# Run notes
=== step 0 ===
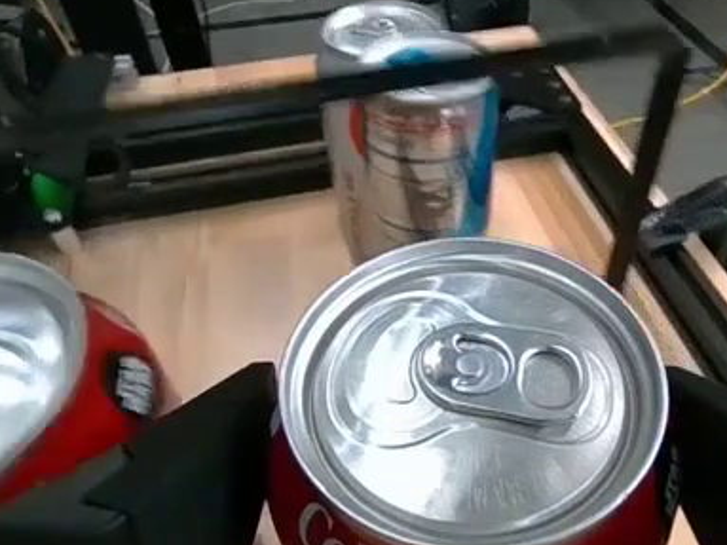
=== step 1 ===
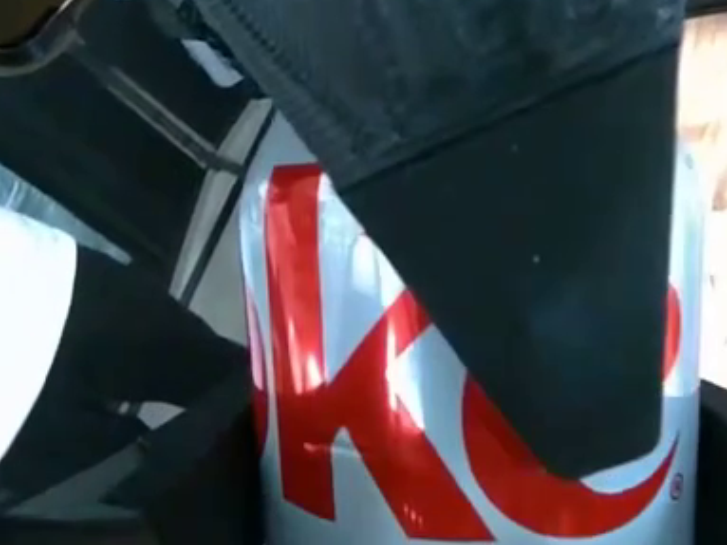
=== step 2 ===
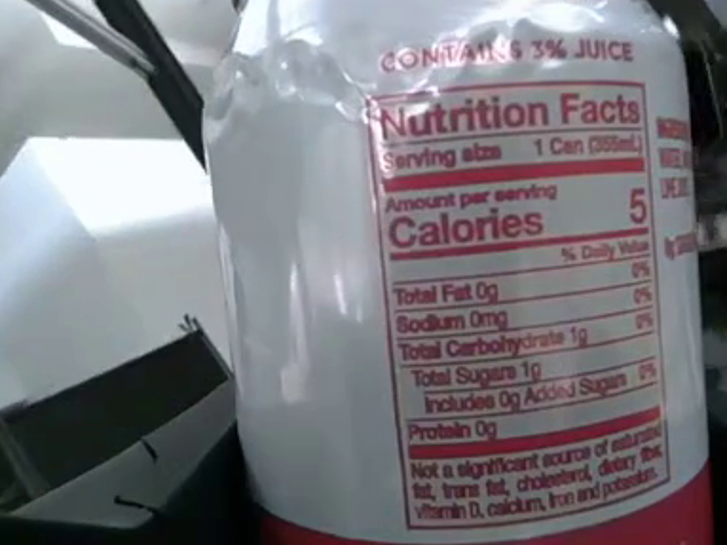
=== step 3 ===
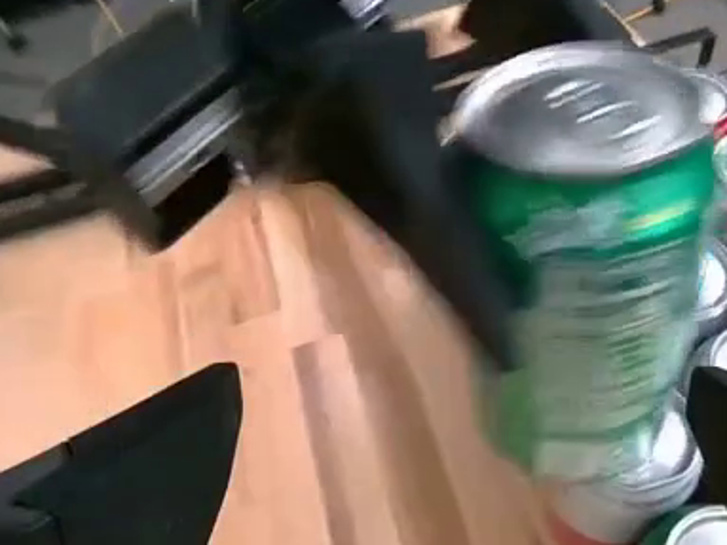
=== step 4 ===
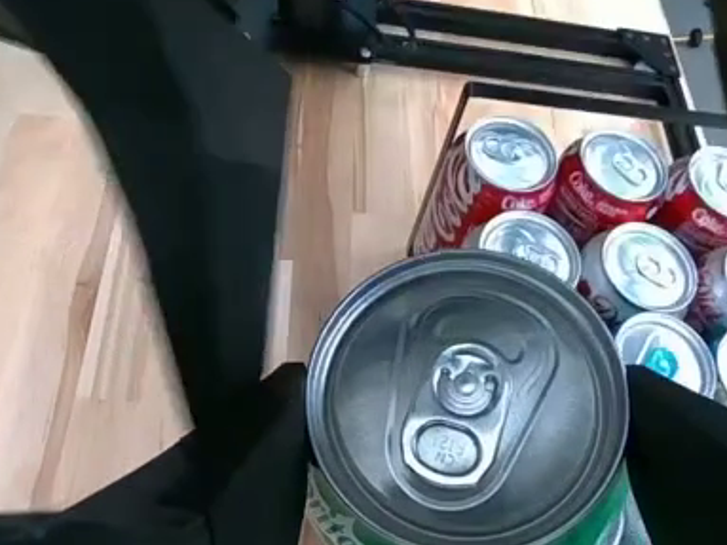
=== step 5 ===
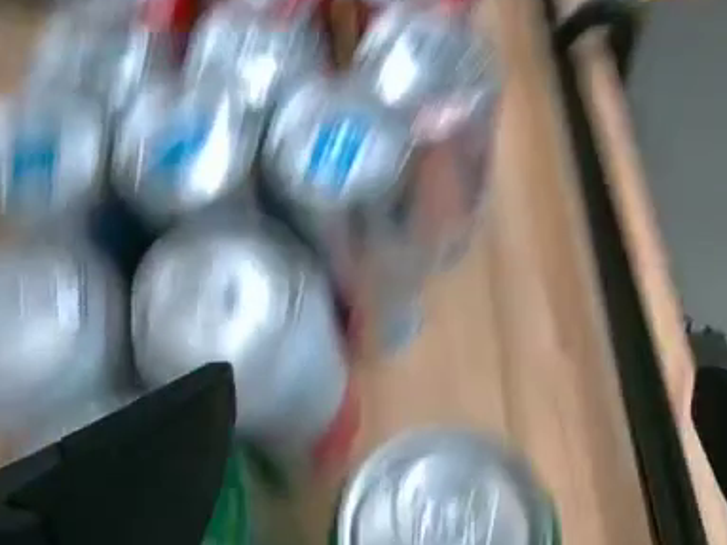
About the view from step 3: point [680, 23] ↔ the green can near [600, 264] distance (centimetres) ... 228.5
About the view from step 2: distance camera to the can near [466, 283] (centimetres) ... 6.4
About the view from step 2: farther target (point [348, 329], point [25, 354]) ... point [25, 354]
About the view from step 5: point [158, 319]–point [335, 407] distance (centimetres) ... 7.6
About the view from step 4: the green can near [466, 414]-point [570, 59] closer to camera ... green can near [466, 414]
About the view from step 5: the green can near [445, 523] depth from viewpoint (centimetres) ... 15.5
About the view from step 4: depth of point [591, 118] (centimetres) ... 59.0
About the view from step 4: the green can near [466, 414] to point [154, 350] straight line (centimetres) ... 37.0
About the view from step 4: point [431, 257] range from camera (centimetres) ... 11.6
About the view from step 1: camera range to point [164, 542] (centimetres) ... 6.5
